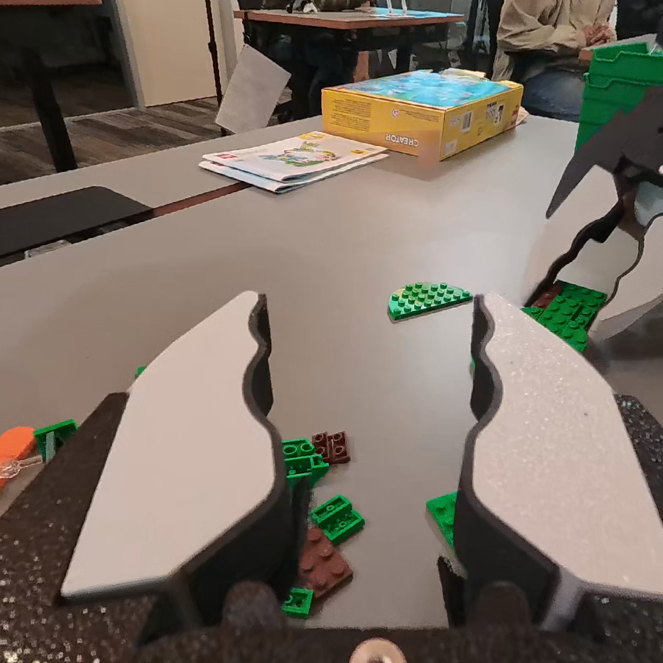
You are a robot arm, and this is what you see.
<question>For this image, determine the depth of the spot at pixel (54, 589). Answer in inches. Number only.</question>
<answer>2.5</answer>
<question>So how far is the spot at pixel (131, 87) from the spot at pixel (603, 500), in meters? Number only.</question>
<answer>4.568</answer>
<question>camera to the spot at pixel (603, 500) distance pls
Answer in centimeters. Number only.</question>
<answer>6.9</answer>
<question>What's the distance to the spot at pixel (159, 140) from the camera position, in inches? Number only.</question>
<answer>130.6</answer>
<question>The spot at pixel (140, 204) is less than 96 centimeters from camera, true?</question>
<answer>Yes</answer>
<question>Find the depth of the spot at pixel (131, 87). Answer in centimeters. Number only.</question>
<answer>392.1</answer>
